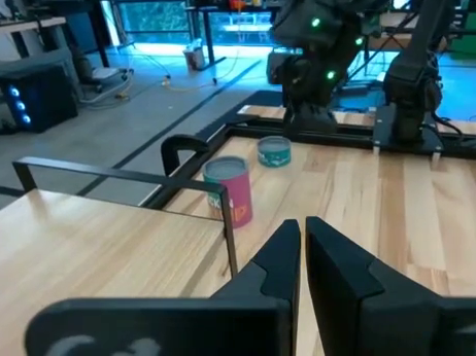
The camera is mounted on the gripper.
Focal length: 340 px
Give your best guess for how wide the teal-labelled can near (273, 145) is. Report lengths in cm. A rough figure will do. Write numbers in words.
Answer: six centimetres
Can you tell how far the small can near (226, 170) is from the camera in cm? A rough figure will do. Write numbers in words.
Answer: forty-six centimetres
Estimate depth: the teal-labelled can near (273, 145). Report lengths in cm. A rough figure will do. Write numbers in words.
Answer: sixty-three centimetres
